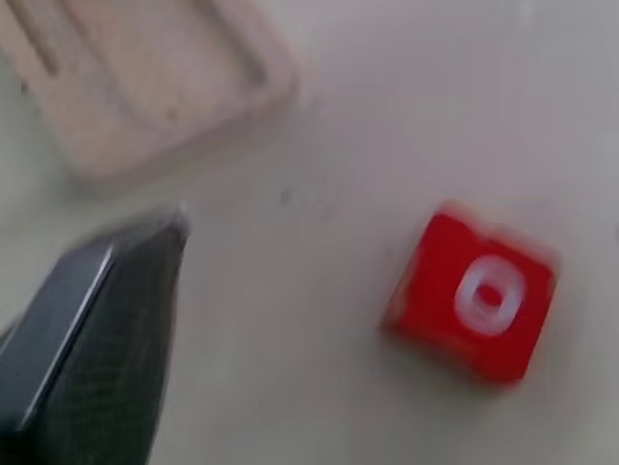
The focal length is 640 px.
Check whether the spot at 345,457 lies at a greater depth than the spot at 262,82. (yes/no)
No.
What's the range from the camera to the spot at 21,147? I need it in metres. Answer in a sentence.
It's about 0.135 m away.
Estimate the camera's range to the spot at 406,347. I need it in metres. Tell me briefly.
Somewhere near 0.121 m.
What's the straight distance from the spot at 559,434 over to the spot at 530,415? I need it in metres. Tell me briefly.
0.006 m or so.
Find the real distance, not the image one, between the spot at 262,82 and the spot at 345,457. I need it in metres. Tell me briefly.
About 0.082 m apart.
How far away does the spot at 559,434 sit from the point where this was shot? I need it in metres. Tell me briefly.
Roughly 0.113 m from the viewpoint.
